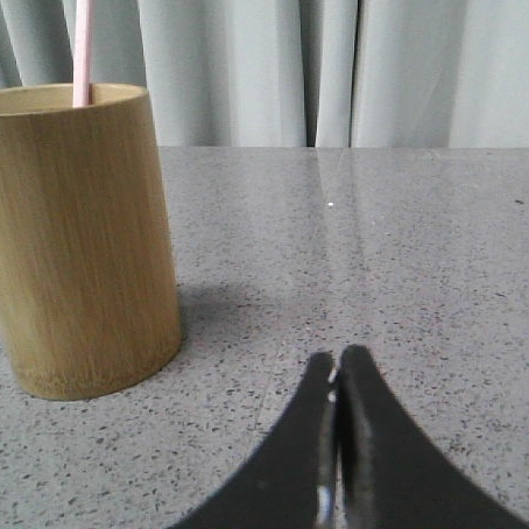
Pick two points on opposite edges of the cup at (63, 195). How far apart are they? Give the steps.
Physical size ≈ 14.9 cm
Edges: (48, 85), (91, 396)
Size in the image = √((91 - 48)² + (396 - 85)²) = 314 px
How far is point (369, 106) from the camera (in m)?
0.658
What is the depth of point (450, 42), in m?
0.655
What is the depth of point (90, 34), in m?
0.281
